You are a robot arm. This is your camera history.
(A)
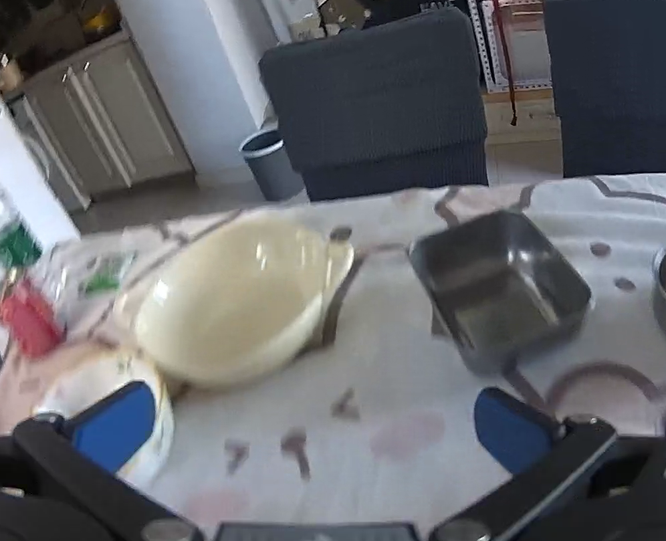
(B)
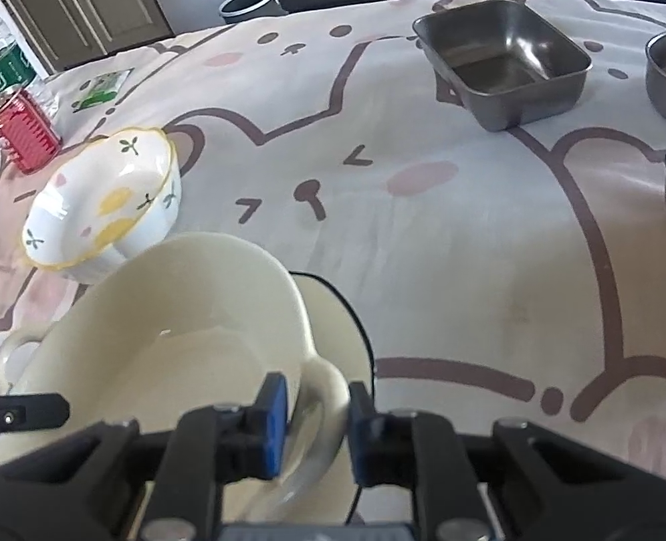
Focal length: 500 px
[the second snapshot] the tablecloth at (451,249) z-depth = 30 cm
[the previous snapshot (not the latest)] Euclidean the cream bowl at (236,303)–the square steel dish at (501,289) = 25 cm
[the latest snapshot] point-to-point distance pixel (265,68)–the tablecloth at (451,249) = 30 cm
